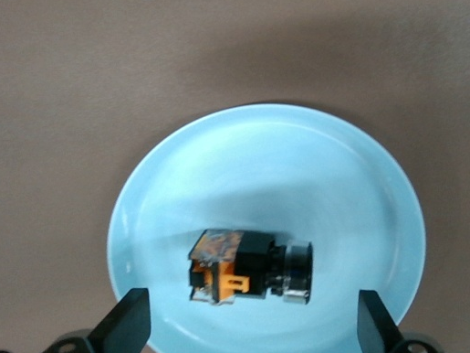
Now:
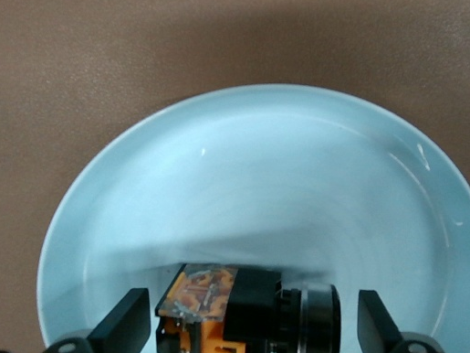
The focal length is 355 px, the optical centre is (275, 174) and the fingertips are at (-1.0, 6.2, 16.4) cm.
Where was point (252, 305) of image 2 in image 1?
[253, 253]
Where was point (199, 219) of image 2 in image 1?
[216, 196]
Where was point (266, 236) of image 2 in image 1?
[263, 209]
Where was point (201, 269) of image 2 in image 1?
[217, 233]
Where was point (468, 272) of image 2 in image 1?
[409, 236]
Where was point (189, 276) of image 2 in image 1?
[209, 237]
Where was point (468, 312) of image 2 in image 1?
[410, 264]
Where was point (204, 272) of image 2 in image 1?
[220, 235]
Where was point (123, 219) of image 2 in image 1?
[164, 198]
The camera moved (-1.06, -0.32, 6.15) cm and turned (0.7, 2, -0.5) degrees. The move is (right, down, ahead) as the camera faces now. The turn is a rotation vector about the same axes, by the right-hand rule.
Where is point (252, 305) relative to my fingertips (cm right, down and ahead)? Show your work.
In image 1: (253, 253)
Lens distortion: small
Corrected for the turn = (253, 253) rotated by (-0.7, -2, 0.5) degrees = (240, 258)
Parallax in y = 258 - 305 = -47 px
Pixels from centre = 258 - 174 = 84 px
Depth = (focal length * move down - pixels from centre * move ahead) / parallax = (355 * (-0.32) - 84 * 6.15) / (-47) = (-113.6 - 516.6) / (-47) = -630.2 / (-47) = 13.4 cm
Right of the camera = (x - centre x) * depth / focal length = (252 - 275) * 13.4 / 355 = -0.9 cm
Down from the camera = (y - centre y) * depth / focal length = (305 - 174) * 13.4 / 355 = 4.9 cm
From the fingertips = (right, down, depth) - fingertips = (-0.9, 4.9, 13.4) - (-1.0, 6.2, 16.4) = (0.1, -1.3, -3.0) cm
Is that point where the fingertips would close? maybe
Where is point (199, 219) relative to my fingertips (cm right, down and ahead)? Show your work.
In image 1: (216, 196)
Lens distortion: small
Corrected for the turn = (216, 196) rotated by (-0.7, -2, 0.5) degrees = (203, 200)
Parallax in y = 200 - 219 = -19 px
Pixels from centre = 200 - 174 = 26 px
Depth = (focal length * move down - pixels from centre * move ahead) / parallax = (355 * (-0.32) - 26 * 6.15) / (-19) = (-113.6 - 159.9) / (-19) = -273.5 / (-19) = 14.4 cm
Right of the camera = (x - centre x) * depth / focal length = (199 - 275) * 14.4 / 355 = -3.1 cm
Down from the camera = (y - centre y) * depth / focal length = (219 - 174) * 14.4 / 355 = 1.8 cm
From the fingertips = (right, down, depth) - fingertips = (-3.1, 1.8, 14.4) - (-1.0, 6.2, 16.4) = (-2.1, -4.4, -2.0) cm
Is that point where the fingertips would close? no
